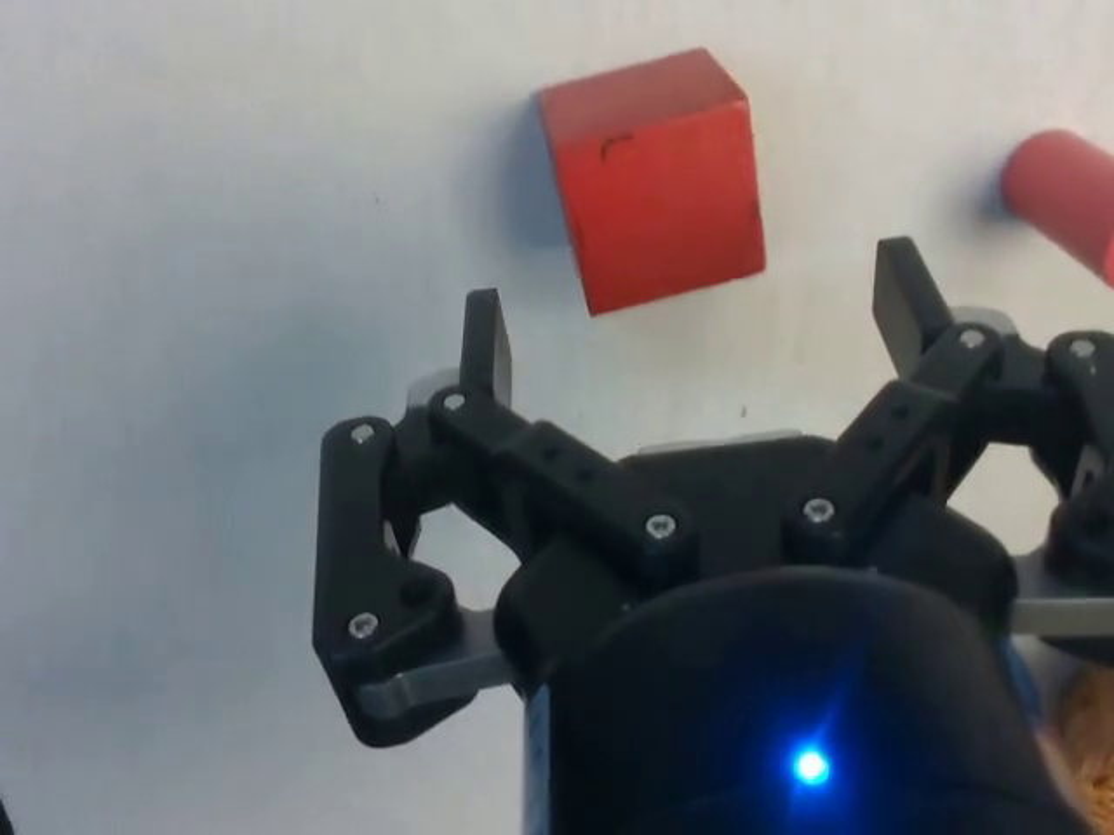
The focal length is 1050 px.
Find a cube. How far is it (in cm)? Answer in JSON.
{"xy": [653, 178], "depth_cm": 26.5}
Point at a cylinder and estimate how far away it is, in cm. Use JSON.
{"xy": [1060, 192], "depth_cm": 30.6}
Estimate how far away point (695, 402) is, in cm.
36.6
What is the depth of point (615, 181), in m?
0.264
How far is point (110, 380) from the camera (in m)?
0.339
